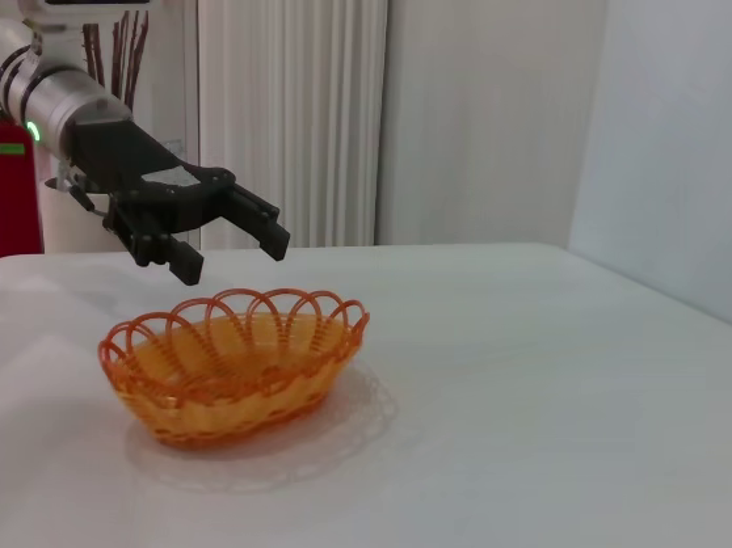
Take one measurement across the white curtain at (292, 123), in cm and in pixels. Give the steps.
Real size ≈ 39.0 cm
Edge pixels: (201, 123), (379, 123)
Size in the image = 379 - 201 = 178 px
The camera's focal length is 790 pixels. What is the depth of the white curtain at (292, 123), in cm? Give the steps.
Distance = focal length * real size / size in the image = 790 * 39.0 / 178 = 173.1 cm
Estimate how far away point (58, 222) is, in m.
2.332
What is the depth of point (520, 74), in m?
1.201
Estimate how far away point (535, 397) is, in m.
0.503
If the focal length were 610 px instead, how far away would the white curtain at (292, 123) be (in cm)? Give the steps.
Distance = focal length * real size / size in the image = 610 * 39.0 / 178 = 133.7 cm
